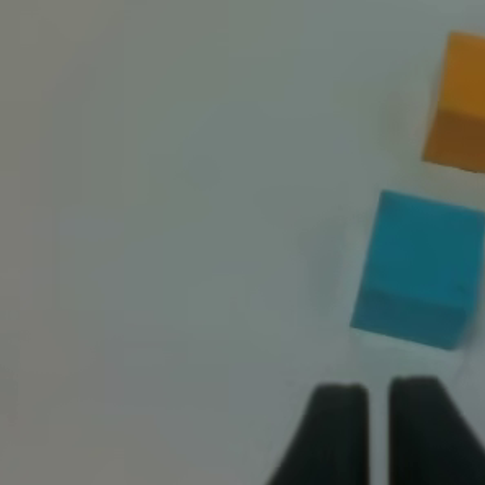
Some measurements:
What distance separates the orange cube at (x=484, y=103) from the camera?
Around 38.4 cm.
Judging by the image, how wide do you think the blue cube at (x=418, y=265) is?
Around 4.0 cm.
